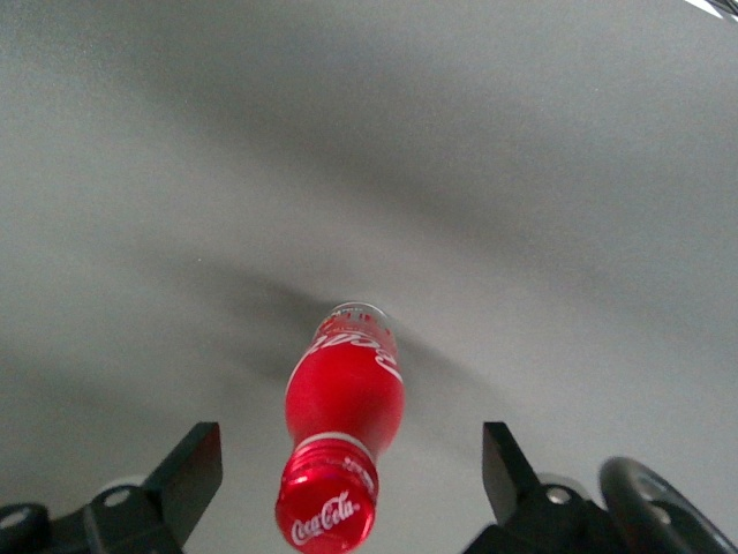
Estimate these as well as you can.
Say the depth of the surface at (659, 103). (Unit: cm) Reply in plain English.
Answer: Around 28.2 cm.
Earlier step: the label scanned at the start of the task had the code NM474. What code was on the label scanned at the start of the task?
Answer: NM474
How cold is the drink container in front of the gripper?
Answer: I can't tell its temperature from a photo.
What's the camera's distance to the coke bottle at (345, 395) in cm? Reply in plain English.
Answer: It's roughly 15.5 cm from the lens.
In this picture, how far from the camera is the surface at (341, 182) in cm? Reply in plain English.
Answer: The depth is 28.4 cm.
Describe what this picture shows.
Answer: A red Coca-Cola bottle stands on a plain grey surface between the two black jaws of a gripper.
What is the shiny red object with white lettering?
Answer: It is a Coca-Cola bottle.
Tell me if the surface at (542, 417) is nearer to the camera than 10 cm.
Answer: no
